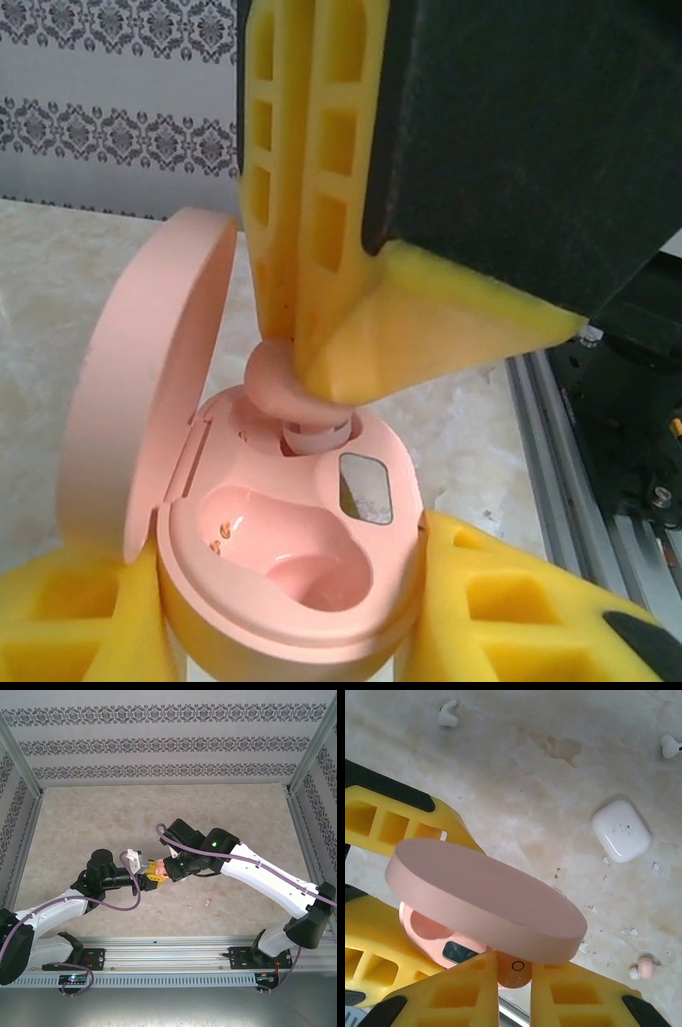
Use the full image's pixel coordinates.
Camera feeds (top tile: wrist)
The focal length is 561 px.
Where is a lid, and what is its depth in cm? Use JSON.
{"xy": [148, 391], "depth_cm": 5.6}
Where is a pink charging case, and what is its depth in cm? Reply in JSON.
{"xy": [268, 627], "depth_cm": 6.5}
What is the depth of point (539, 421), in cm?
42.6
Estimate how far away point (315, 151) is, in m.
0.07
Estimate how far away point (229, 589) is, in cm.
6.8
